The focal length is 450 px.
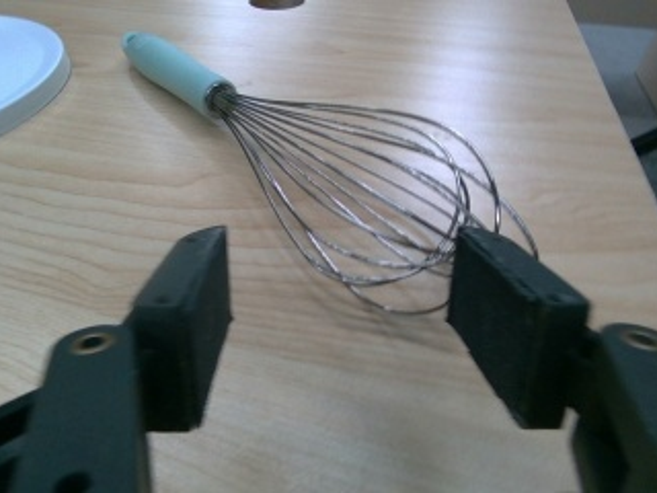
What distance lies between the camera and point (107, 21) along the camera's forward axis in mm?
353

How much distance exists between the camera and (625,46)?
206.4cm

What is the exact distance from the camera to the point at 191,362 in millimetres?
73

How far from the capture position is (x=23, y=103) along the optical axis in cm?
23.8

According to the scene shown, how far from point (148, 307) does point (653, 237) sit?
198mm

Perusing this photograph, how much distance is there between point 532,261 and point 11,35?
366mm

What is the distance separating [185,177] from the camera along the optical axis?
20.7 centimetres

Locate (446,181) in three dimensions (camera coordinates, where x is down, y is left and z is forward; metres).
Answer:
(-0.030, -0.055, 0.209)

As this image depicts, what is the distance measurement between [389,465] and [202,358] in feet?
0.229

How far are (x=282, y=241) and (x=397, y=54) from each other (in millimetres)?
199

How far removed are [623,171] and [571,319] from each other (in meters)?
0.183

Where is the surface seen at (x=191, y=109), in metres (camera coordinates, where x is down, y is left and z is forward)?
(-0.078, 0.078, 0.252)

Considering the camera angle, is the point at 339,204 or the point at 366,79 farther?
the point at 366,79

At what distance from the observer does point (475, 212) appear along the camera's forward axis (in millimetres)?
194

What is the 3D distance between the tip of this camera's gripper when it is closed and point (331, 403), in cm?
4.5

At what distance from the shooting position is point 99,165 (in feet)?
0.698

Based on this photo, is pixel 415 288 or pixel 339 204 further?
pixel 339 204

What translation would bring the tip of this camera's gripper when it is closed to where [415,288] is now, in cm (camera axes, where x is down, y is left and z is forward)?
(0.9, -2.6, 5.1)

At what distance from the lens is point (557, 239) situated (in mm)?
183

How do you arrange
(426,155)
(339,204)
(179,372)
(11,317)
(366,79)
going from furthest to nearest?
(366,79), (426,155), (339,204), (11,317), (179,372)

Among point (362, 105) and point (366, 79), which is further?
point (366, 79)

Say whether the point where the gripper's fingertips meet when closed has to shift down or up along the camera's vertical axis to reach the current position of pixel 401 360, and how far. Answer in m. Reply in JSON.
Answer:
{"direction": "down", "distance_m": 0.030}

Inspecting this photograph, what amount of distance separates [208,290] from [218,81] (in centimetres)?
17.0

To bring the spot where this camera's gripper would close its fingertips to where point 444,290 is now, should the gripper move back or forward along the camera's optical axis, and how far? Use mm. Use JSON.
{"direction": "forward", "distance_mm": 51}

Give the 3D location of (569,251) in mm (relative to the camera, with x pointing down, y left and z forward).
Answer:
(2, -95, 178)

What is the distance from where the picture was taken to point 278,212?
0.191 metres

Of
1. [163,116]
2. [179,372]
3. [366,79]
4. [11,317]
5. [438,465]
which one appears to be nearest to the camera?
[179,372]
